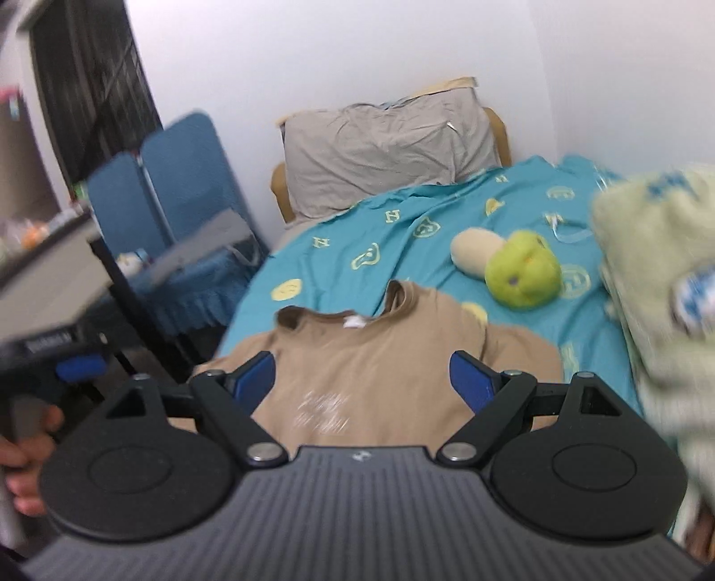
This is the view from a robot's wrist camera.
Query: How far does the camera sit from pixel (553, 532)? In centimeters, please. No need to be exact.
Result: Roughly 3 centimeters from the viewpoint.
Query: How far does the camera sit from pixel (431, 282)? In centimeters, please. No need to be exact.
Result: Roughly 55 centimeters from the viewpoint.
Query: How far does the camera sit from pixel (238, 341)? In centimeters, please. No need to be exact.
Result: Roughly 56 centimeters from the viewpoint.
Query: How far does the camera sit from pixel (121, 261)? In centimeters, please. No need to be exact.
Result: Roughly 113 centimeters from the viewpoint.
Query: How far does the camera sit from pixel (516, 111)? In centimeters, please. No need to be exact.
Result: Roughly 104 centimeters from the viewpoint.
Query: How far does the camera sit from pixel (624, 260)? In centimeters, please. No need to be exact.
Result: Roughly 27 centimeters from the viewpoint.
